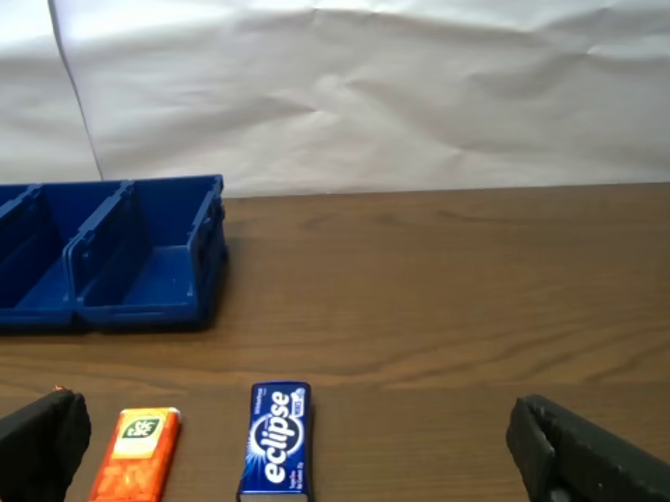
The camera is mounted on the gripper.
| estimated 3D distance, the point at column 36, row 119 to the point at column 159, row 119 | 156 mm |
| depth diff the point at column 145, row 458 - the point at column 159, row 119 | -294 mm |
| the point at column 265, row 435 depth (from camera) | 262 mm |
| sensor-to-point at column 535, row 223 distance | 537 mm |
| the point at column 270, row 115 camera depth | 551 mm |
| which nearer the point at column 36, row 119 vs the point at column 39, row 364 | the point at column 39, row 364 |
